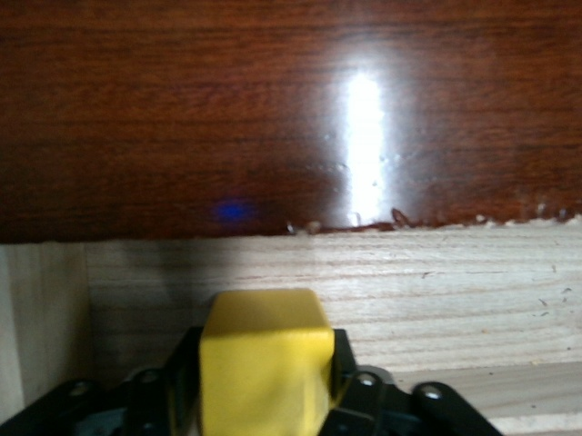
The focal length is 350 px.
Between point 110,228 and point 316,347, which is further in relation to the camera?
point 316,347

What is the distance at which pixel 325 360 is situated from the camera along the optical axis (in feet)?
0.42

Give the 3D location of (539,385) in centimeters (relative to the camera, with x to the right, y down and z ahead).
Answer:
(12.6, 8.5, 17.8)

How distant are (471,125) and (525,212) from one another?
0.089 feet

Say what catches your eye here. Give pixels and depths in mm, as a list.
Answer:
- block (265, 371): 128 mm

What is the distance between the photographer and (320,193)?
0.283 ft

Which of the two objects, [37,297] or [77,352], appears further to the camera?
[77,352]

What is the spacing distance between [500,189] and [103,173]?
0.10 meters

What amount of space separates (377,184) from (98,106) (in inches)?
2.66

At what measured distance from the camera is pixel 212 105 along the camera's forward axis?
8.1cm

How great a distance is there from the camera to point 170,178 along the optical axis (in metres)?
0.08

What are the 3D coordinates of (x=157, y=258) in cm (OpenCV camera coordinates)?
(-6.4, 1.9, 16.7)

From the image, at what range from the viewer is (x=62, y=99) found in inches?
3.06

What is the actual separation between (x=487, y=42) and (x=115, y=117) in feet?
0.30

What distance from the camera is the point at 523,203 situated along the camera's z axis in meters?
0.09

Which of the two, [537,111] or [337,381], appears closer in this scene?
[537,111]

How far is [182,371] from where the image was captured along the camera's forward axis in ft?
0.41

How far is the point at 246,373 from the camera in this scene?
0.418 feet
